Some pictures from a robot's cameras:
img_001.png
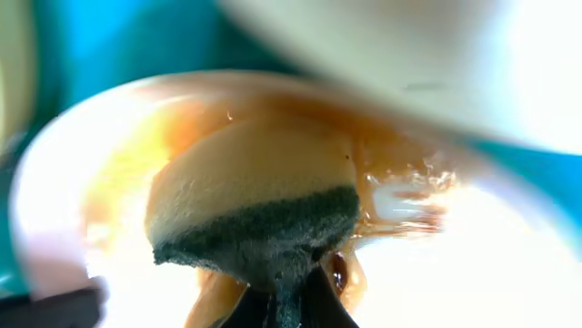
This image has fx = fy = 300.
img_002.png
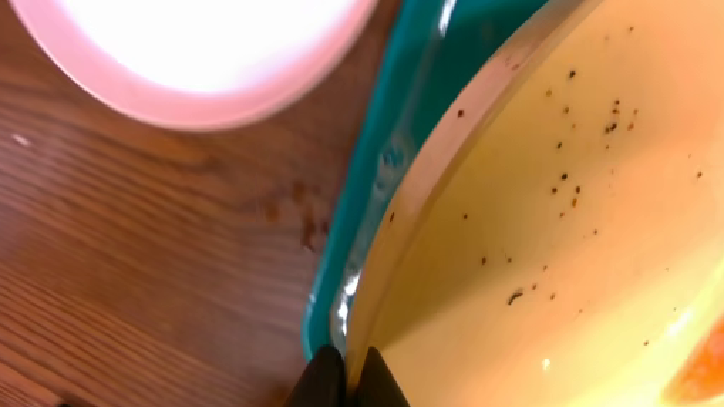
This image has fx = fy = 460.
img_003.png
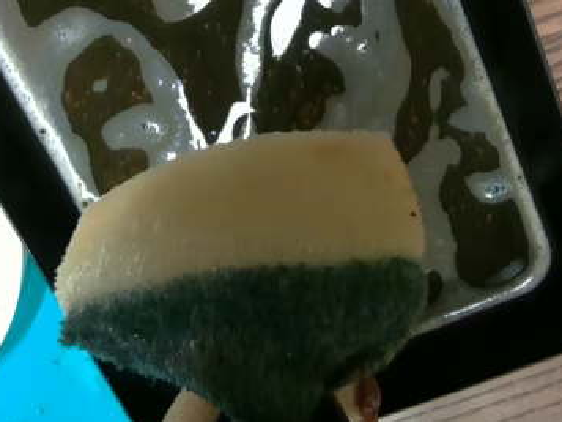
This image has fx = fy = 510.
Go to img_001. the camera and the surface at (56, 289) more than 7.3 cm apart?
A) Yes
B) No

A)

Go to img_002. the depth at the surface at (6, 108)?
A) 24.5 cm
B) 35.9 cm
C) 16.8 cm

A)

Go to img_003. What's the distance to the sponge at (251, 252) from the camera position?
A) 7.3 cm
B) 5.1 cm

A)

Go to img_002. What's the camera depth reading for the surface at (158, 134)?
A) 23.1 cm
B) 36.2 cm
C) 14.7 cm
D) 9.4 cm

A)

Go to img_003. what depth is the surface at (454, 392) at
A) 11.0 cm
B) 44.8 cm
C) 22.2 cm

C)

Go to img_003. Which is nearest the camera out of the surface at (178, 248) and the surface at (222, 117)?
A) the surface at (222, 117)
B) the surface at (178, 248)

B)

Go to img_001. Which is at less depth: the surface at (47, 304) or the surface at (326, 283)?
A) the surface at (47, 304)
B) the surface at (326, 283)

B)

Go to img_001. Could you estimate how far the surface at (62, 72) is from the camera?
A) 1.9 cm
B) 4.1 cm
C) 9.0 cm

C)

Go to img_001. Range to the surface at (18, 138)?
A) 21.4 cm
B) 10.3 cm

B)

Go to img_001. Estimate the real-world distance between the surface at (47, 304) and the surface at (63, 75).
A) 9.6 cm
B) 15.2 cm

A)

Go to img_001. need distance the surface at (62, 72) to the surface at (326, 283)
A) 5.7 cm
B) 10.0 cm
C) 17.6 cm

B)

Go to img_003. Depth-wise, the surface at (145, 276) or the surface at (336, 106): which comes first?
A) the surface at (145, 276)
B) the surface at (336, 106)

A)

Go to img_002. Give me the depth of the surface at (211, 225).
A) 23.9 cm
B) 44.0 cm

A)

